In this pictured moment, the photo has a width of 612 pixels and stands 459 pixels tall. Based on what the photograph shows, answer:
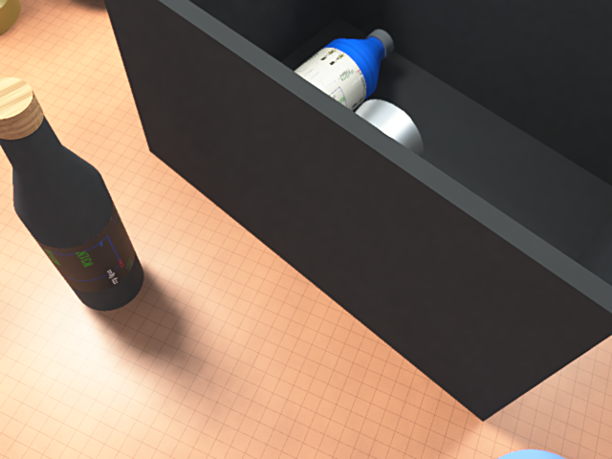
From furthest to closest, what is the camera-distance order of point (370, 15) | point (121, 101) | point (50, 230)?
point (370, 15)
point (121, 101)
point (50, 230)

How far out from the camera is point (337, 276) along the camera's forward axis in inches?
18.53

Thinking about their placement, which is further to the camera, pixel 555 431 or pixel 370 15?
pixel 370 15

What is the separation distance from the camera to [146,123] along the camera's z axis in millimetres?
536

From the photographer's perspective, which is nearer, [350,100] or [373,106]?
[373,106]

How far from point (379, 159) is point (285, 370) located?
22.8 centimetres

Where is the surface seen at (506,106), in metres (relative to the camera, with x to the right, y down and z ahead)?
(0.212, -0.130, 0.610)

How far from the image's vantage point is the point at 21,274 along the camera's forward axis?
509mm

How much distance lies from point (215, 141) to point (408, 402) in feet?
0.861

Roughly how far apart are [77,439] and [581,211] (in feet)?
1.634

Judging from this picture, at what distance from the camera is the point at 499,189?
0.576m

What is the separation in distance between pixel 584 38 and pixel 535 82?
2.75 inches

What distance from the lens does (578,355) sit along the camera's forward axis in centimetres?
31.7

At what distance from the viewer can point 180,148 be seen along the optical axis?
1.707 ft

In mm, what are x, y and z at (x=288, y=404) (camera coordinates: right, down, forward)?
(-14, 141, 464)

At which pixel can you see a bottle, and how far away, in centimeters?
(66, 205), 36.8 centimeters

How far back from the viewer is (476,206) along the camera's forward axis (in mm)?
304

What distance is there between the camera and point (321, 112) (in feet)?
1.087
